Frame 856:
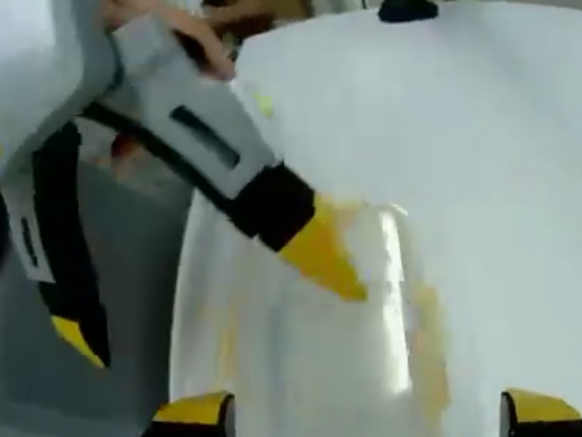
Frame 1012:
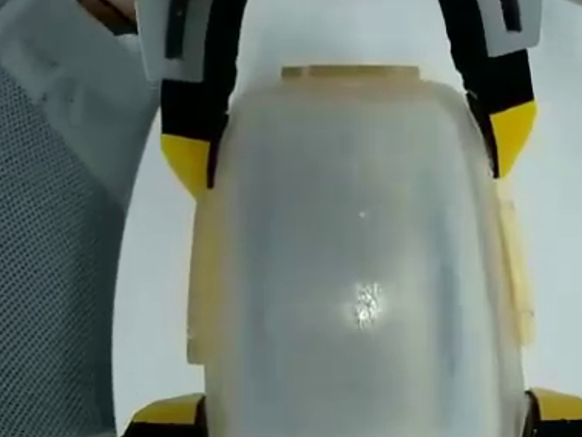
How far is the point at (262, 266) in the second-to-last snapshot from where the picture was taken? Approximately 27cm.
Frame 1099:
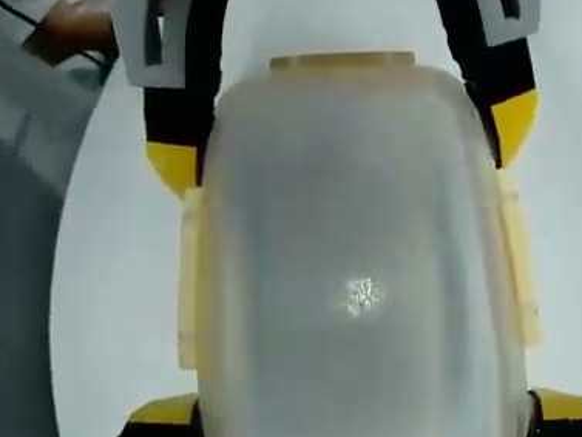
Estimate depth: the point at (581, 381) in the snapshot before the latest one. The camera is 12cm from the point at (581, 381) in the snapshot before the latest one.
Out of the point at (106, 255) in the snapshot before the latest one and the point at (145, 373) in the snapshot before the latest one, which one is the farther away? The point at (106, 255) in the snapshot before the latest one is the more distant one.
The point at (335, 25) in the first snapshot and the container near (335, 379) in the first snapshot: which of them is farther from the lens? Probably the point at (335, 25) in the first snapshot.
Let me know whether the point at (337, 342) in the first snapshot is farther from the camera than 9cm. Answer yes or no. yes
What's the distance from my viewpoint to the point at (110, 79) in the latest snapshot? About 27cm.
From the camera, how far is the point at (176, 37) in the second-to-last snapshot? Approximately 9cm.
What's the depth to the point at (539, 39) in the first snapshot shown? Maybe 34cm.
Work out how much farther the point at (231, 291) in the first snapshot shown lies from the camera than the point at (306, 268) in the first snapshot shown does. Something like 16cm.
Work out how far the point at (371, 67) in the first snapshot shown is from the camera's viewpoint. About 38cm.
